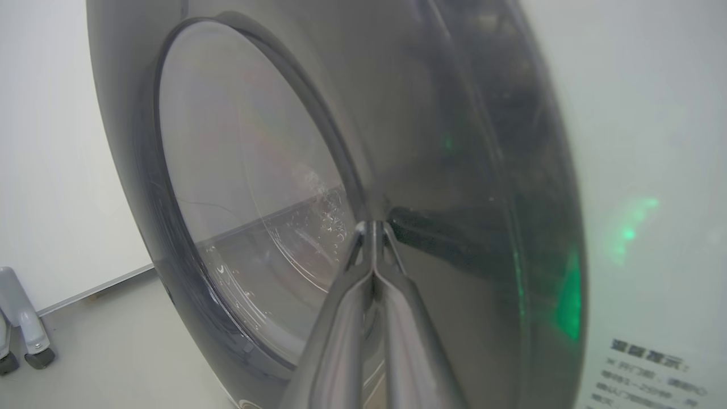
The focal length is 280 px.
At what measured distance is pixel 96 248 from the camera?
0.799 metres

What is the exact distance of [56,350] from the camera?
710 mm

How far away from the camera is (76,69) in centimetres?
67.5

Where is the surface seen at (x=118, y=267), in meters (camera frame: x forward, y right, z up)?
(0.840, -0.756, -0.126)

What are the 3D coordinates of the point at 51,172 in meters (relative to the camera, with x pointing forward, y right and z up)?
(0.709, -0.839, 0.144)

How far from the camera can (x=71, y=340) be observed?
73.7cm

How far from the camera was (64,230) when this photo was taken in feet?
2.456

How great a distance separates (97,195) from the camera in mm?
779

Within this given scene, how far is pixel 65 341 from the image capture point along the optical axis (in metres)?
0.734

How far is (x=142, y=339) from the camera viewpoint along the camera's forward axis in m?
0.743

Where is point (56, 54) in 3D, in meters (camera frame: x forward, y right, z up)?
(0.647, -0.770, 0.433)

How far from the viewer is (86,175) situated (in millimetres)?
752
